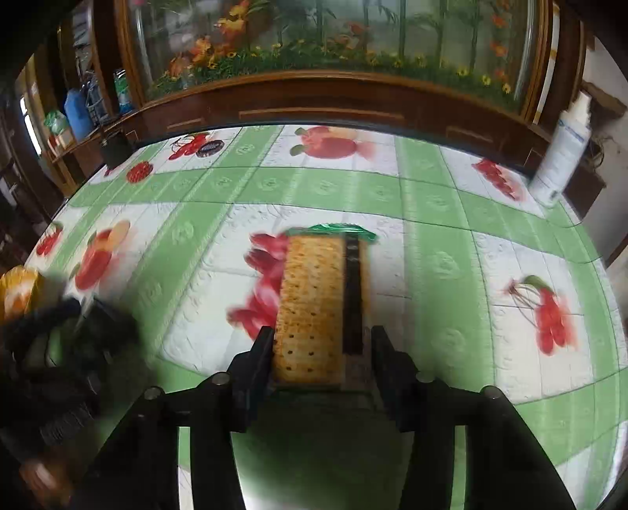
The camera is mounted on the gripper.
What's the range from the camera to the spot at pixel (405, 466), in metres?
0.083 metres
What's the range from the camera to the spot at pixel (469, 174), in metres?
0.219 metres
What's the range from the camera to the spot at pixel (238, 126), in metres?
0.286 metres
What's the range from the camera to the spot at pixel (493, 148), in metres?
0.751 metres
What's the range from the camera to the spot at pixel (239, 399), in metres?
0.068 metres
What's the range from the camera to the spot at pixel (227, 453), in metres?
0.044 metres
